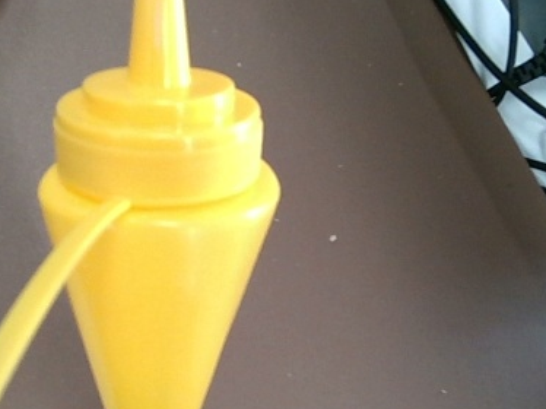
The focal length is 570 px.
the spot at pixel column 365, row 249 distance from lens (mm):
342
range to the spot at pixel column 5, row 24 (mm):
308
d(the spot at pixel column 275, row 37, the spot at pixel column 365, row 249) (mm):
141
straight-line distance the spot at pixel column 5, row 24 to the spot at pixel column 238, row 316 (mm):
209
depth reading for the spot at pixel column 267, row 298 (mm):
315
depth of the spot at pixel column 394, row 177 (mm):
361
